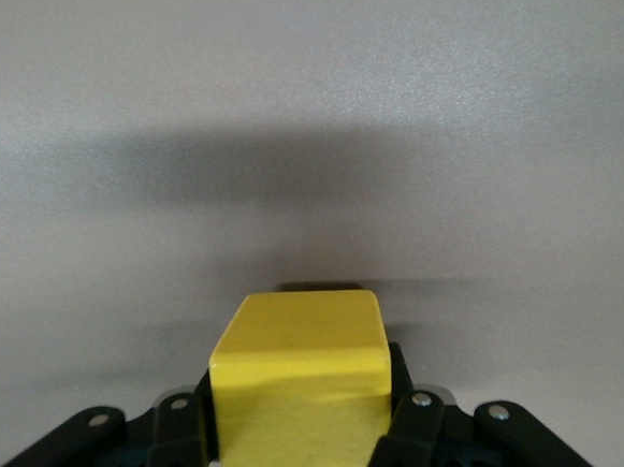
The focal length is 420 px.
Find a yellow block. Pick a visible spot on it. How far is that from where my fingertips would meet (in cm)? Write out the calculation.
Where the fingertips would meet: pixel (311, 362), depth ~ 16.4 cm
Yellow block: pixel (301, 360), depth ~ 11.4 cm
Forward = object depth - fingertip depth = 11.4 - 16.4 = -5.0 cm
Right of the fingertips ~ 0.0 cm
Down from the fingertips ~ -1.9 cm
Total distance = sqrt(forward**2 + right**2 + down**2) = sqrt((-5.0)**2 + 0.0**2 + (-1.9)**2) = 5.3 cm
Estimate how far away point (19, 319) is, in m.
0.174
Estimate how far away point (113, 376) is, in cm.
17.8
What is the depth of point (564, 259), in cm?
16.4
